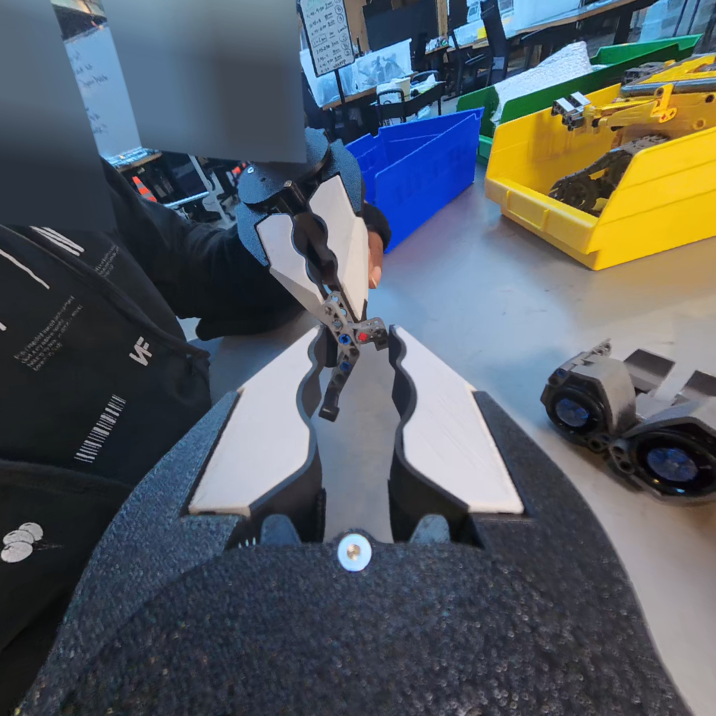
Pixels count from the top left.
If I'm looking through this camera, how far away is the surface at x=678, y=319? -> 8.9 inches.
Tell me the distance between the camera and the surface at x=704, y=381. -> 6.4 inches.
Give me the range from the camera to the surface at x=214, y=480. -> 2.7 inches.
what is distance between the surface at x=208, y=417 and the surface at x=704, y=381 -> 9.6 inches.
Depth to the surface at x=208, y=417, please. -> 3.3 inches.
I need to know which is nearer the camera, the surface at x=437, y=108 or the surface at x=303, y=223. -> The surface at x=303, y=223.
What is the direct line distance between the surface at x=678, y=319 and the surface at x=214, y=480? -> 12.6 inches.
